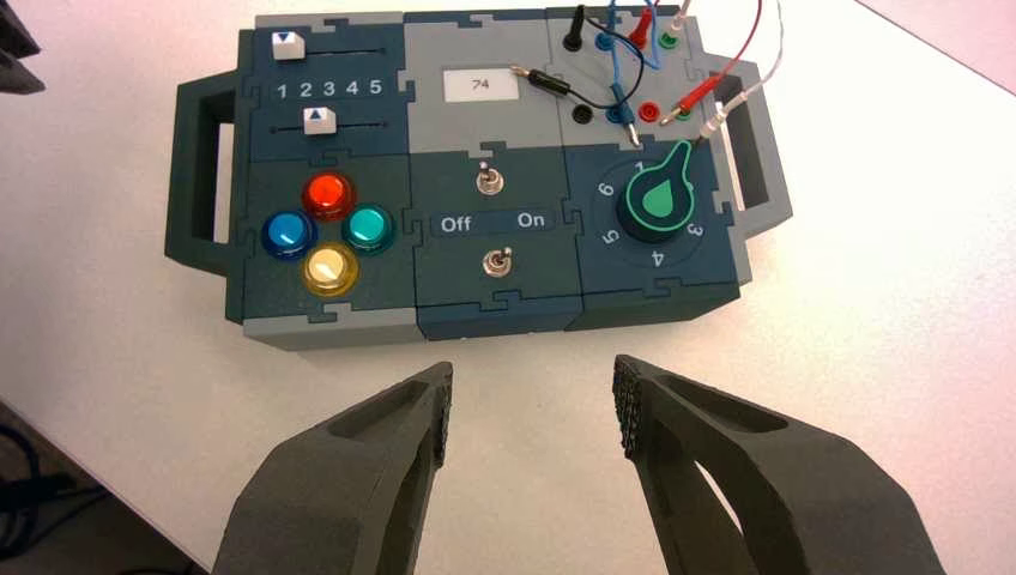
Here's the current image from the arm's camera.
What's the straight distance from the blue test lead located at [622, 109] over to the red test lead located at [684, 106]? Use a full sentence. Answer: Taking depth into account, the blue test lead located at [622, 109] and the red test lead located at [684, 106] are 4.0 cm apart.
